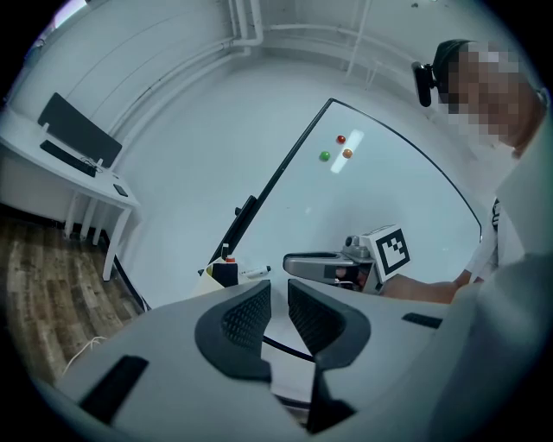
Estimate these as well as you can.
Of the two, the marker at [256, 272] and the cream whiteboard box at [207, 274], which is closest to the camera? cream whiteboard box
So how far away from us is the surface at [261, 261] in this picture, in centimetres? 32.6
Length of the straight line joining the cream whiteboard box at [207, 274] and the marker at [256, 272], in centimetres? 11.7
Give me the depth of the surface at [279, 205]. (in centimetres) 35.2
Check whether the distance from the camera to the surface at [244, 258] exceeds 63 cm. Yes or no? no
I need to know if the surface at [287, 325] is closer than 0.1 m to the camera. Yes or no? no
